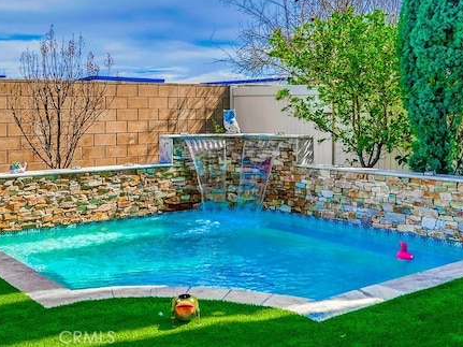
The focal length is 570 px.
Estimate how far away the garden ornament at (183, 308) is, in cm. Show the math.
Edges: (185, 293), (185, 322)
Real size: about 24.2 cm
Size in the image = 322 - 293 = 29 px
Depth = focal length * real size / size in the image = 570 * 24.2 / 29 = 475.7 cm
